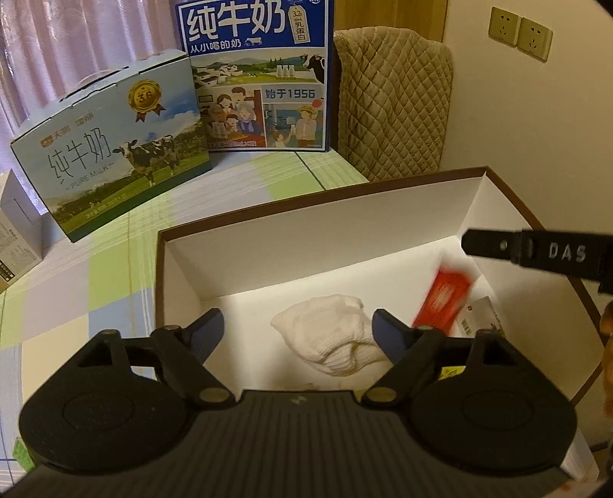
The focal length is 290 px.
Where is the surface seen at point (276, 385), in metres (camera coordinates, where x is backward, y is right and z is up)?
(-0.246, -0.022, -0.133)

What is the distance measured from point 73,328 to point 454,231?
0.520 metres

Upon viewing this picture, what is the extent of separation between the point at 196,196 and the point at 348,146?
0.350 meters

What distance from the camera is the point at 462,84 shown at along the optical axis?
60.8 centimetres

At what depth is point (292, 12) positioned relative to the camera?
0.964 feet

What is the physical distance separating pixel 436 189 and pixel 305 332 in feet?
0.635

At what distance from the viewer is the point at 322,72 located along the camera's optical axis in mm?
366

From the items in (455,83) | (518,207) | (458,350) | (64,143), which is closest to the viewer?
(458,350)

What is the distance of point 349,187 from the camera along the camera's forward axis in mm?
242

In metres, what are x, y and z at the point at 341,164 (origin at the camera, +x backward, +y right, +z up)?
(-0.456, 0.070, 0.131)

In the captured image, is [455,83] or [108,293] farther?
[455,83]

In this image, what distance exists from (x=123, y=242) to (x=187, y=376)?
372 mm

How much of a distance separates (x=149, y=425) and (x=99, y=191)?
41.5 cm

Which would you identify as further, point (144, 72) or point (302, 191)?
point (302, 191)

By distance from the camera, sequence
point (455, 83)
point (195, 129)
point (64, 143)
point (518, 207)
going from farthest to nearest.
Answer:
1. point (455, 83)
2. point (195, 129)
3. point (64, 143)
4. point (518, 207)

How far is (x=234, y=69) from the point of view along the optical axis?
36.6cm

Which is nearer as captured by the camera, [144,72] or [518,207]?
[518,207]

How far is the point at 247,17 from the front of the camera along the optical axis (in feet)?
0.988

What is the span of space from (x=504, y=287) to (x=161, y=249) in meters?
0.363

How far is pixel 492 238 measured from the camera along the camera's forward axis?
5.28 inches

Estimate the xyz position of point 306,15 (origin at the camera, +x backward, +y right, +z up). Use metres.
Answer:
(-0.298, 0.010, 0.311)

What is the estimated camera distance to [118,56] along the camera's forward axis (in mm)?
838

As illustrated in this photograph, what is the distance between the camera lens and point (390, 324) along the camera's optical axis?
0.121m
